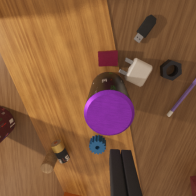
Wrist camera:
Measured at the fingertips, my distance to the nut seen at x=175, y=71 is 21.3 cm.
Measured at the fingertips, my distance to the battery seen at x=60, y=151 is 23.1 cm.
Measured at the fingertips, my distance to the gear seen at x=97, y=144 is 19.2 cm.
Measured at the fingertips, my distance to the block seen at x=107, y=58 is 17.7 cm.
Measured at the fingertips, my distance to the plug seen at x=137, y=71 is 17.0 cm.
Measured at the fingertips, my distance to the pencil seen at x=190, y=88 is 23.0 cm.
